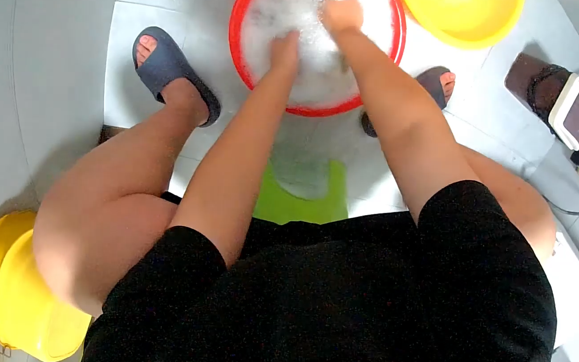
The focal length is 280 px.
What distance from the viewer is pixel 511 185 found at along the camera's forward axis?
0.325 metres

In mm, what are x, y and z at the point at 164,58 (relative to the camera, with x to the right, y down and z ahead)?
(-290, -271, 533)

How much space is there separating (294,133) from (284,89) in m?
0.315

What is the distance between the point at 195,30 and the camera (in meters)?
0.530

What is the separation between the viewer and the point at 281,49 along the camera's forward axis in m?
0.466

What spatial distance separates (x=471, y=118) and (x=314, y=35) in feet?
1.983

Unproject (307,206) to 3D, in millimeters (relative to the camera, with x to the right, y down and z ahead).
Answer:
(41, 60, 633)

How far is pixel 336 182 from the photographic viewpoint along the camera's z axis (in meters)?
0.712

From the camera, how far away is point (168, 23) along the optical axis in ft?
1.658

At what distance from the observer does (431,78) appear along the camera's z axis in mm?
626

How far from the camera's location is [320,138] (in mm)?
768

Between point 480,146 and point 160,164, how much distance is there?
98.1 centimetres

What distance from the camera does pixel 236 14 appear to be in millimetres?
446

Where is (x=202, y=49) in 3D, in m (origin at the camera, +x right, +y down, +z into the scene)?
(-0.208, -0.301, 0.564)

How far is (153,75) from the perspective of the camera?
54.3cm
